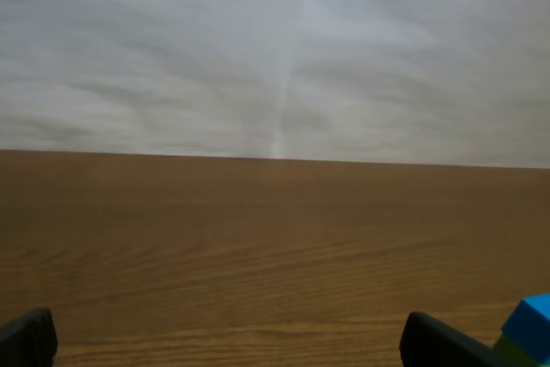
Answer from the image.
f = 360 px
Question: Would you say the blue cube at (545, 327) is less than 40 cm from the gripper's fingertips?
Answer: Yes

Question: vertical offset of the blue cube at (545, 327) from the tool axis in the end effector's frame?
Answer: 8.7 cm down

